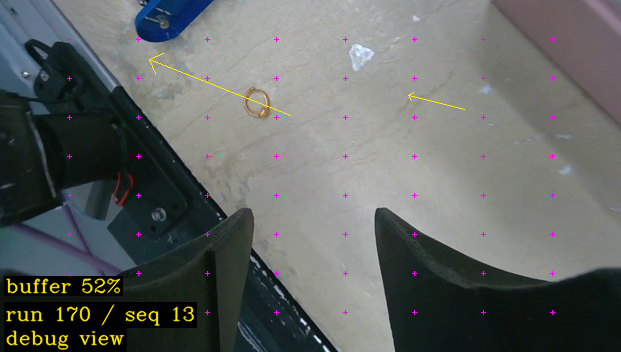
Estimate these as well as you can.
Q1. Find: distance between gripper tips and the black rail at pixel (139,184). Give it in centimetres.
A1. 22.8

